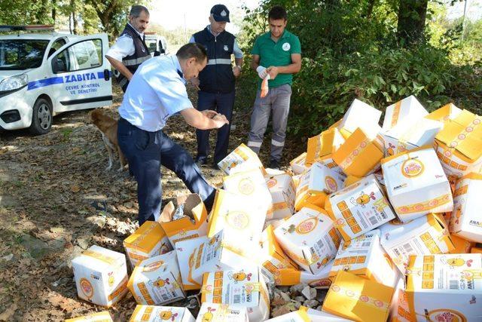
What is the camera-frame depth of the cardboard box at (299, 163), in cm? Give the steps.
Edges: (300, 154), (300, 174)
True span across the line of sight ≈ 19.9 cm
Apparent span = 174 - 154 = 20 px
Focal length ≈ 380 px
Depth = focal length × true span / apparent span = 380 × 19.9 / 20 = 378.1 cm
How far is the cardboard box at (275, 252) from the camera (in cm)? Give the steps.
Edges: (268, 224), (297, 269)
True span across the line of sight ≈ 38.1 cm
Apparent span = √((297 - 268)² + (269 - 224)²) = 54 px
Depth = focal length × true span / apparent span = 380 × 38.1 / 54 = 268.1 cm
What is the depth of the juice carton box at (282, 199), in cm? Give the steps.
Edges: (279, 174), (282, 218)
True span across the line of sight ≈ 37.9 cm
Apparent span = √((282 - 279)² + (218 - 174)²) = 44 px
Depth = focal length × true span / apparent span = 380 × 37.9 / 44 = 327.3 cm
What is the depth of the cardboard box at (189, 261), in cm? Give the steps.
Edges: (191, 238), (191, 290)
True span across the line of sight ≈ 35.9 cm
Apparent span = 290 - 238 = 52 px
Depth = focal length × true span / apparent span = 380 × 35.9 / 52 = 262.3 cm
